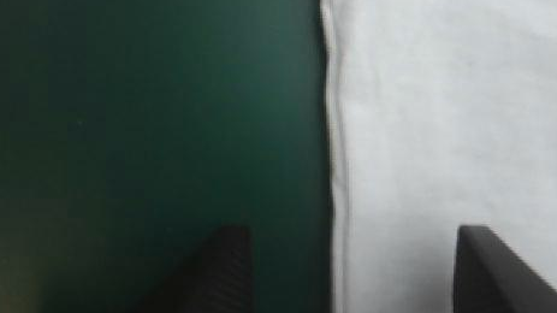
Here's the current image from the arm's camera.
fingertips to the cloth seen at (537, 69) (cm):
5.8
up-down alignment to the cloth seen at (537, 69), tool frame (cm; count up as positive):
3.4
